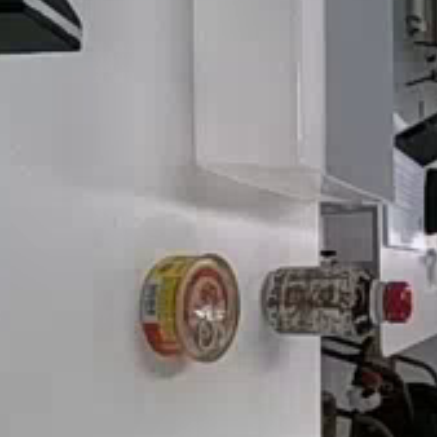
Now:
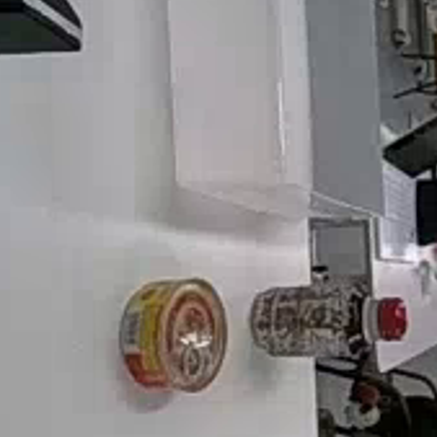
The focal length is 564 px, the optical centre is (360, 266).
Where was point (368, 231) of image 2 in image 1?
[377, 218]
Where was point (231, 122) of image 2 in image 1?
[250, 106]
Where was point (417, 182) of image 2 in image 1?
[427, 171]
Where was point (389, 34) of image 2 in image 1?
[404, 21]
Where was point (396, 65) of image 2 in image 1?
[410, 53]
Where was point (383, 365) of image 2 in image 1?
[387, 350]
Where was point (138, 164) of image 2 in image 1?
[160, 143]
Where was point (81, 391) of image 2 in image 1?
[102, 357]
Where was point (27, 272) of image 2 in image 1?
[56, 242]
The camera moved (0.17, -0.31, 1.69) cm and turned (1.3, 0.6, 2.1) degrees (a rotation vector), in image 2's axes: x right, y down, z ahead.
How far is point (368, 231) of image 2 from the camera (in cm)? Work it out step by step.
Match in image 1: (377, 218)
Lens distortion: small
With the camera's turn undone = (377, 218) rotated by (-1.3, -0.6, -2.1) degrees = (370, 230)
Shift in x = 370 - 368 = 2 px, too small to triangulate
Depth by eye ≈ 125.1 cm
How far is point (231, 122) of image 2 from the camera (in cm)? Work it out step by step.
Match in image 1: (250, 106)
Lens distortion: small
With the camera's turn undone = (250, 106) rotated by (-1.3, -0.6, -2.1) degrees = (239, 124)
Shift in x = 239 - 231 = 8 px, too small to triangulate
Depth by eye ≈ 40.5 cm
